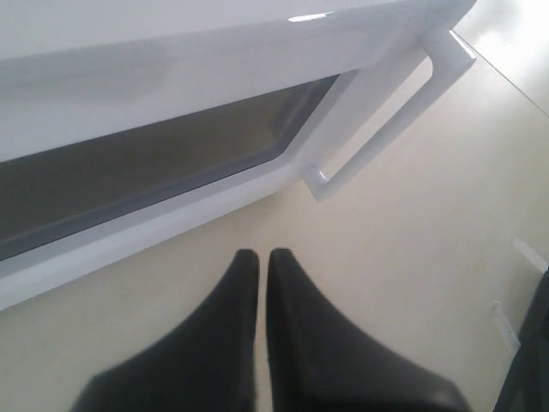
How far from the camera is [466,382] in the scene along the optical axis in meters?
0.354

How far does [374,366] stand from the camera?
0.063 meters

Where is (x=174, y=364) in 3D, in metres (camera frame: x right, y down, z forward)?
(-0.014, 0.026, 0.063)

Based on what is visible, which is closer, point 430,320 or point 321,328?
point 321,328

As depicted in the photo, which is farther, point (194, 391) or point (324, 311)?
point (324, 311)

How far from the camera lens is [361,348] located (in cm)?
7.0

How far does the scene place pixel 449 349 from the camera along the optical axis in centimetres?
37.2

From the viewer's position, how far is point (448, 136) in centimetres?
51.4

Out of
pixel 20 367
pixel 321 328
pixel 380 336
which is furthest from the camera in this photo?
pixel 380 336

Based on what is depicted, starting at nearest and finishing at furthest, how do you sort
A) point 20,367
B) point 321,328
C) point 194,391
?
point 194,391 < point 321,328 < point 20,367

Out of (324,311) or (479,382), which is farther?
(479,382)

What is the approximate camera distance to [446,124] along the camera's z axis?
524 millimetres

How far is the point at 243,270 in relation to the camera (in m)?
0.101

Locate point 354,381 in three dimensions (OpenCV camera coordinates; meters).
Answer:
(0.011, 0.026, 0.057)

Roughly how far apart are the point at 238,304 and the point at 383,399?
4.2 centimetres

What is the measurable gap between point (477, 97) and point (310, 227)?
0.339 meters

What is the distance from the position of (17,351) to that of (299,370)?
276mm

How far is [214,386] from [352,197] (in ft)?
1.232

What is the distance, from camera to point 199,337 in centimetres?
7.2

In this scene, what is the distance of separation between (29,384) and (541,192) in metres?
0.547

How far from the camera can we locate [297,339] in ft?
0.243

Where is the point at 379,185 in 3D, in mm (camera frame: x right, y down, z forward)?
(111, -1, 441)

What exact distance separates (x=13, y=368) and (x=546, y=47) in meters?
0.820
